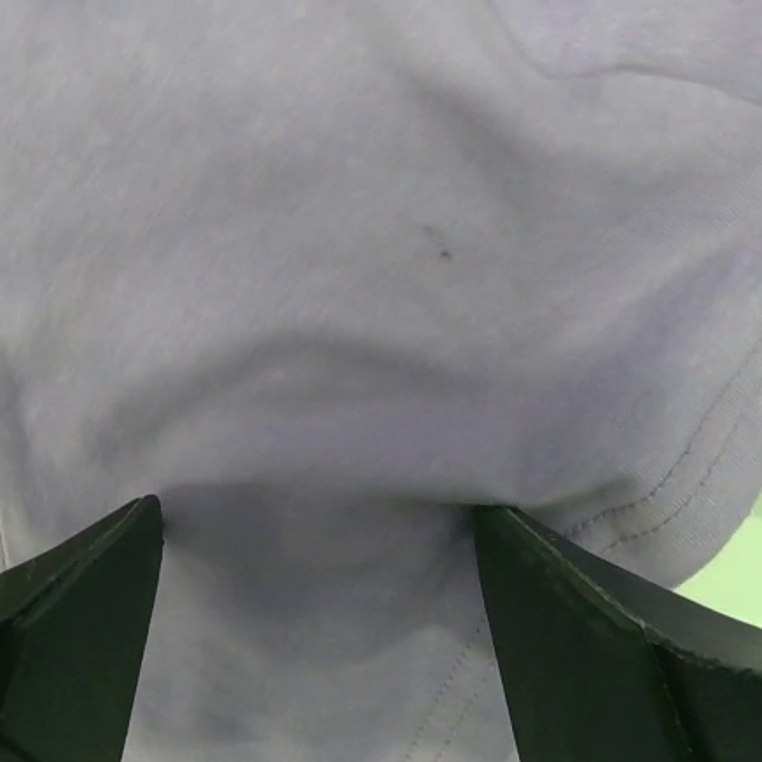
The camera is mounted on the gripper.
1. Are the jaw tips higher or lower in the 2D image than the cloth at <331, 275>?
lower
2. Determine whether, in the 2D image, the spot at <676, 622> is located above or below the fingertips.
below
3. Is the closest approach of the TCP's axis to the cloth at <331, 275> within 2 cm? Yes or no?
no
